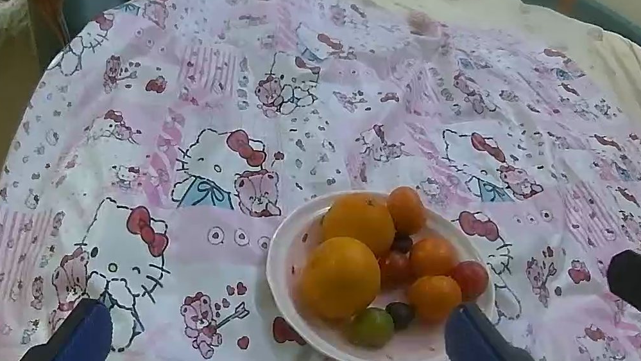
Q1. Is the green fruit located at [372, 330] under 2 inches wide? Return JSON.
A1. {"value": true}

Q2. Express, in the camera's frame, the shift needed to bring the white plate located at [415, 351] to the location of the green fruit located at [372, 330]: left/right, up/down, forward/back. [inches] Positive means right and up and forward. Return JSON.
A2. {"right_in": -1.4, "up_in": 0.8, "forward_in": 0.0}

